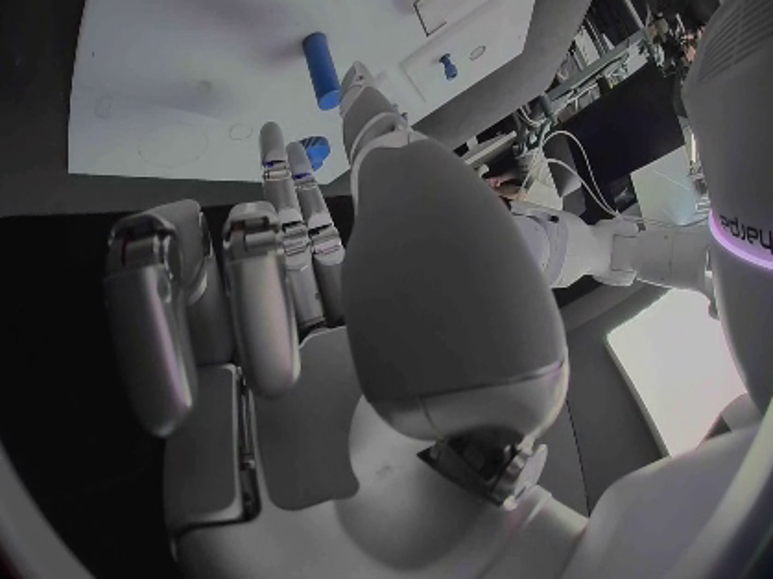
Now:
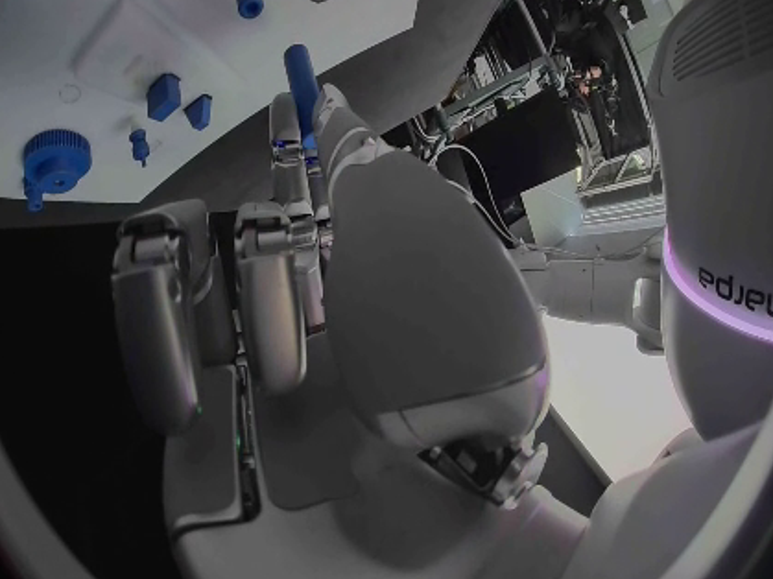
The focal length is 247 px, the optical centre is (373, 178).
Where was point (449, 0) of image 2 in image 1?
[545, 29]
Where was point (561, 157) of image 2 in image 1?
[666, 135]
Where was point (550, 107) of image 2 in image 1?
[651, 84]
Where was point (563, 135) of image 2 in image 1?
[665, 112]
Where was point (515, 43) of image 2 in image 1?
[612, 19]
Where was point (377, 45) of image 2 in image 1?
[498, 66]
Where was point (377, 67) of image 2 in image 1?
[497, 78]
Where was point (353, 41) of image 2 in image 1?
[485, 69]
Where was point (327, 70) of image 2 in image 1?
[466, 87]
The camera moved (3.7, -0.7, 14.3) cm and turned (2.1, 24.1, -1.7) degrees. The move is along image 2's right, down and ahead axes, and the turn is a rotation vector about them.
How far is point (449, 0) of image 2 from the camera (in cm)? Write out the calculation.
Match in image 1: (545, 29)
Lens distortion: too large to triangulate
Depth by eye ≈ 23.4 cm
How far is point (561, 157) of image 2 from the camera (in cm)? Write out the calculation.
Match in image 1: (666, 135)
Lens distortion: too large to triangulate
Depth by eye ≈ 102.9 cm
